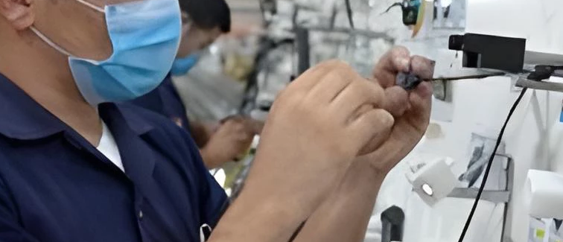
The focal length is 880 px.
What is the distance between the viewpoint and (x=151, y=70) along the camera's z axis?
1068 mm

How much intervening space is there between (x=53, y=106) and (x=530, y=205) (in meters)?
0.61

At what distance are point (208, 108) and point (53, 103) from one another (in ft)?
7.14

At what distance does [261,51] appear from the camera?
3.06m

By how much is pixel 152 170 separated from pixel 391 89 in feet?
1.01

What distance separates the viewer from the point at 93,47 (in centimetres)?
103

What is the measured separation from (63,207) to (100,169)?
85 mm

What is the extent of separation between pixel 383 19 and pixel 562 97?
151 cm

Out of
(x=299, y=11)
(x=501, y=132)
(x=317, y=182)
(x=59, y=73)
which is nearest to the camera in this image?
(x=317, y=182)

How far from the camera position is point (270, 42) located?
10.2 ft

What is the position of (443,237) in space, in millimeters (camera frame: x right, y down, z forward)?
(435, 314, 2340)

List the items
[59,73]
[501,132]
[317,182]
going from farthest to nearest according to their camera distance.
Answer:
[501,132] > [59,73] > [317,182]

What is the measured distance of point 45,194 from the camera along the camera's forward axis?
3.06ft

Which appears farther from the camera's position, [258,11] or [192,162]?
[258,11]

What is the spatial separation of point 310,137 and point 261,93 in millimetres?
2204

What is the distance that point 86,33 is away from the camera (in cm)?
103

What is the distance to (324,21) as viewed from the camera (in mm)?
3019

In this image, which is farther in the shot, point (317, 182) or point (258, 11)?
point (258, 11)

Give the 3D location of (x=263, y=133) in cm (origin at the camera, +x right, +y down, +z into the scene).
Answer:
(-2, 1, 91)

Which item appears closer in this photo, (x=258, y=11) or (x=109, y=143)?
(x=109, y=143)

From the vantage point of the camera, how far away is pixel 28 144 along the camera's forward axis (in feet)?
3.15

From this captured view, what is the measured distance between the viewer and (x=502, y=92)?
189cm

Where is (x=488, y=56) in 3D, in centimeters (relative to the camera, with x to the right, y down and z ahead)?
(26, -8, 107)
